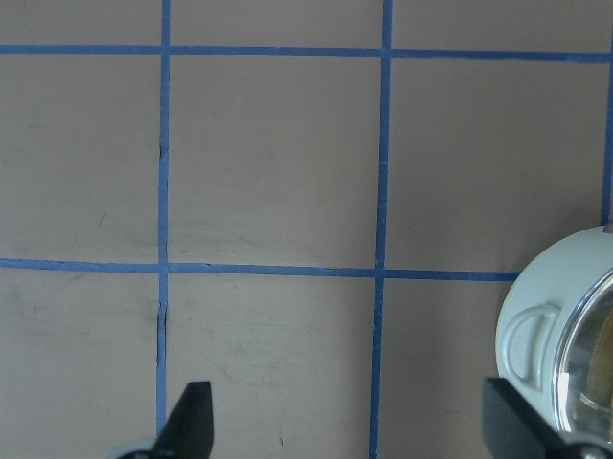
**Question:** From the wrist camera view, how far is the lid from the fingertips? Use centimetres. A rough figure will do. Just the number.
**Answer:** 31

